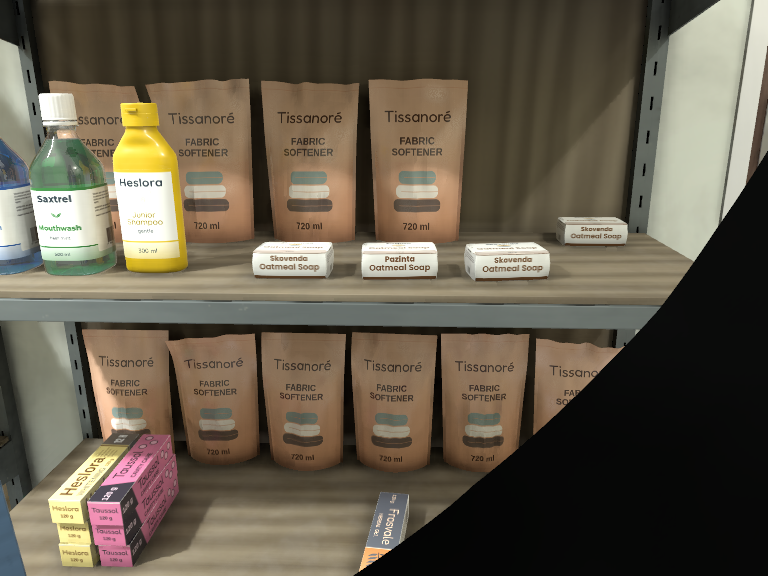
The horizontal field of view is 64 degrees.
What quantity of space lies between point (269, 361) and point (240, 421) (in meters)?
0.121

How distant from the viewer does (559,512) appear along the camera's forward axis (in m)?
0.023

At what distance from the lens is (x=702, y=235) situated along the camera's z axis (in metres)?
1.016

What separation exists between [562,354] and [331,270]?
43.4 cm

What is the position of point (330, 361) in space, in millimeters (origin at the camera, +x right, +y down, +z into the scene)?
(-90, 123, 1027)

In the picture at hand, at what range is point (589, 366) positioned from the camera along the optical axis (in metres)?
0.985

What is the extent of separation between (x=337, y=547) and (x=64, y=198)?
0.586 meters

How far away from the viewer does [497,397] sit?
1.015 metres

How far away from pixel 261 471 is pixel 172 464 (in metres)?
0.155

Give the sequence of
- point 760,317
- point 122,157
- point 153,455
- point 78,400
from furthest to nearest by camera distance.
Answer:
point 78,400 → point 153,455 → point 122,157 → point 760,317

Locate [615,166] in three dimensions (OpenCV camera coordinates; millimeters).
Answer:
(370, -194, 978)

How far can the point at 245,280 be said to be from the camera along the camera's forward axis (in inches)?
28.87

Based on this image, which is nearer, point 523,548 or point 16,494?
point 523,548

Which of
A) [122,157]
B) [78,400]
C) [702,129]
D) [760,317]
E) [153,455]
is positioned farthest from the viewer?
[78,400]

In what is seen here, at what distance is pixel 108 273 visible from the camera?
77.0cm

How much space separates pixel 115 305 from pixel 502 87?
25.49 inches

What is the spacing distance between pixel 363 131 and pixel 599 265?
0.432 meters

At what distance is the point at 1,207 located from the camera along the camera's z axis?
74.1cm

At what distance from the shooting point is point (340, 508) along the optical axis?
95.1 centimetres

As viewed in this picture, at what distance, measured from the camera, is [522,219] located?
1011mm

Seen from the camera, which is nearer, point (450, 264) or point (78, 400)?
point (450, 264)

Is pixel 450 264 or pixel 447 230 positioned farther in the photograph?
pixel 447 230

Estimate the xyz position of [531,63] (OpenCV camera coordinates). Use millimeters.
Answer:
(227, -346, 942)
